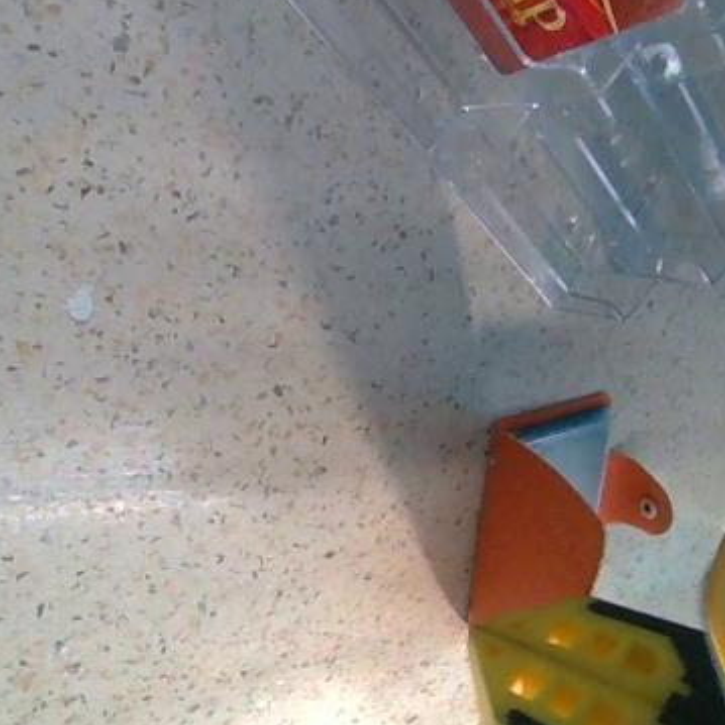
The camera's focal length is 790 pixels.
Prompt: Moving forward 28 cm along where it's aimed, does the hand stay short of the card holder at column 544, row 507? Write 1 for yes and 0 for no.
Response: 0

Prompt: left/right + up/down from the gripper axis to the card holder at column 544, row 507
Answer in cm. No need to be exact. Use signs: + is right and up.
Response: 8, -14

